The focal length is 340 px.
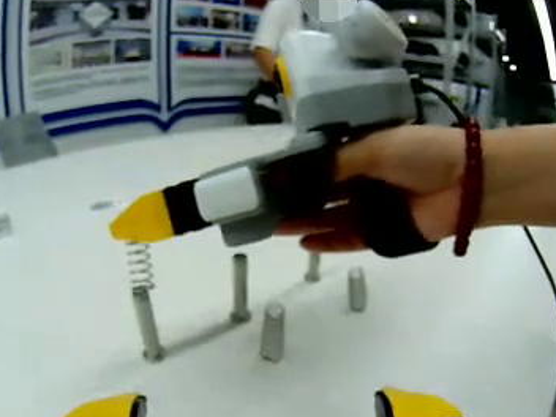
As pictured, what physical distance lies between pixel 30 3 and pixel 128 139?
1218mm

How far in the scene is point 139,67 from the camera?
2.008 meters

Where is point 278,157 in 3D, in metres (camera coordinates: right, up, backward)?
(0.001, 0.024, -0.155)

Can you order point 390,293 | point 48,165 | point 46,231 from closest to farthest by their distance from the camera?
point 390,293 → point 46,231 → point 48,165

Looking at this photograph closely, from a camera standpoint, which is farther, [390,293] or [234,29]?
[234,29]

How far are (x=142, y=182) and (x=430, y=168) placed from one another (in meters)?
0.566

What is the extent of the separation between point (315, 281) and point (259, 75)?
2673 mm

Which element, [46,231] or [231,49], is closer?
[46,231]

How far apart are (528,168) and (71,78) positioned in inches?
89.35

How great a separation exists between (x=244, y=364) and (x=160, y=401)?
6.5 centimetres

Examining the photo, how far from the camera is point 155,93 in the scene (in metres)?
2.154

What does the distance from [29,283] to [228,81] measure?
2.498 m

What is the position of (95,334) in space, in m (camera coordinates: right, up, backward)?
(-0.146, -0.099, -0.226)

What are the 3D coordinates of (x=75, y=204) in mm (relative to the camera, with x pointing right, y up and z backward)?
(-341, 13, -492)

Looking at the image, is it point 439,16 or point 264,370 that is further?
point 439,16

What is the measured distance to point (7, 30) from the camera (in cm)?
128.9

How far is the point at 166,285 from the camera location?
0.987 ft

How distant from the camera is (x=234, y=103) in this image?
8.629 ft

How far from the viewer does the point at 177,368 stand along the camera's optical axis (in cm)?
20.5

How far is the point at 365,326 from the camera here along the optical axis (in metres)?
0.259

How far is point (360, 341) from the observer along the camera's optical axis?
240 mm

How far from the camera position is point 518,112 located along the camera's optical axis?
12.524ft

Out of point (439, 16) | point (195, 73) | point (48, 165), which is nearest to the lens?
point (48, 165)
